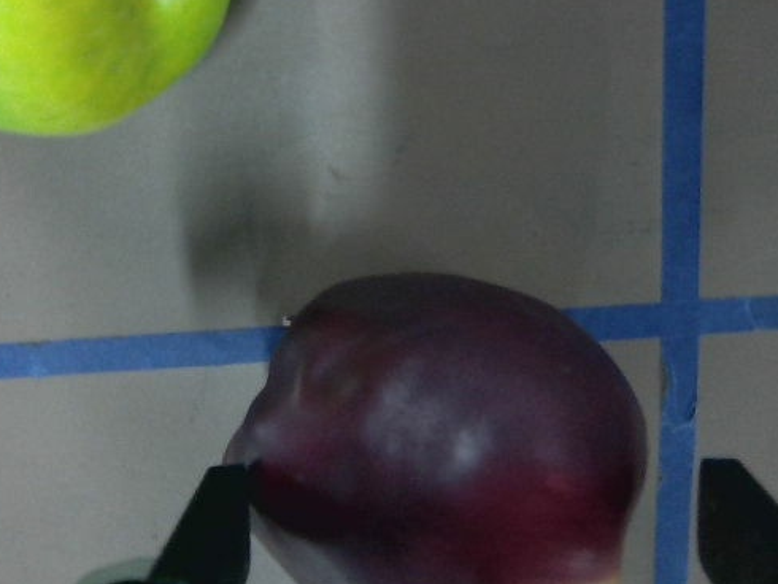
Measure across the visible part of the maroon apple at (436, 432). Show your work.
Physical span: about 8.8 cm
Opposite edges: (237, 432), (643, 432)
Span in the image = 643 - 237 = 406 px
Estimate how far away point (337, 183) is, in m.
0.18
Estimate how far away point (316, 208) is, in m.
0.18
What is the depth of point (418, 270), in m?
0.18
